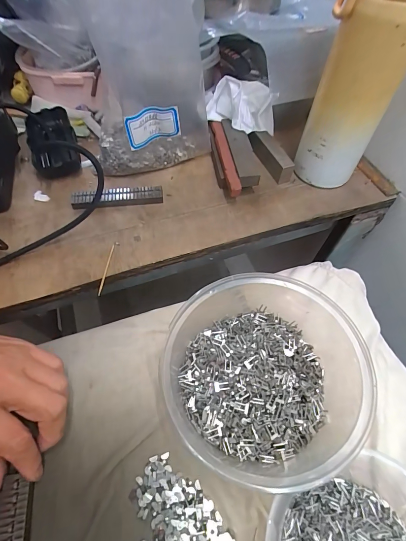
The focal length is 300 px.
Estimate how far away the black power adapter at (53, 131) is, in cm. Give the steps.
Edges: (43, 109), (61, 177)
Physical size ≈ 8.6 cm
Apparent size = √((61 - 43)² + (177 - 109)²) = 70 px
Depth = focal length · physical size / apparent size = 300 · 8.6 / 70 = 36.9 cm
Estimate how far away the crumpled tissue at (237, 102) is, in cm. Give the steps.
Edges: (205, 97), (277, 97)
Physical size ≈ 8.8 cm
Apparent size = 277 - 205 = 72 px
Depth = focal length · physical size / apparent size = 300 · 8.8 / 72 = 36.7 cm
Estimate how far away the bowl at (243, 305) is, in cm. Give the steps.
Edges: (268, 274), (268, 492)
Physical size ≈ 16.7 cm
Apparent size = 492 - 274 = 218 px
Depth = focal length · physical size / apparent size = 300 · 16.7 / 218 = 23.0 cm
